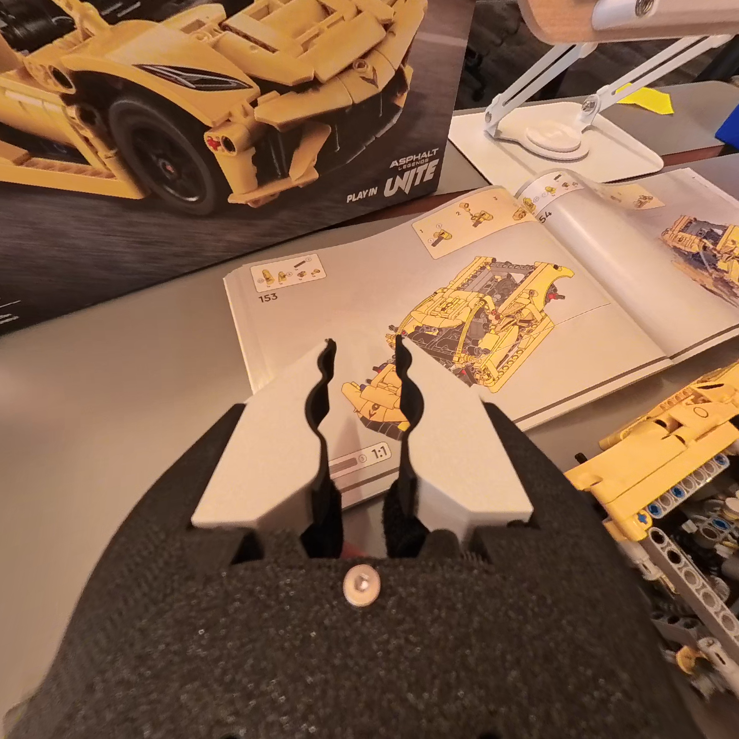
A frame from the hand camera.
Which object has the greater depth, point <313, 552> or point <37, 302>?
point <37, 302>
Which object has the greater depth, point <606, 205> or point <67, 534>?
point <606, 205>
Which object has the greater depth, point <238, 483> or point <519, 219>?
point <519, 219>
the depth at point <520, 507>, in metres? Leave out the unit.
0.065
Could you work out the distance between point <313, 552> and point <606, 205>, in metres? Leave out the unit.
0.341
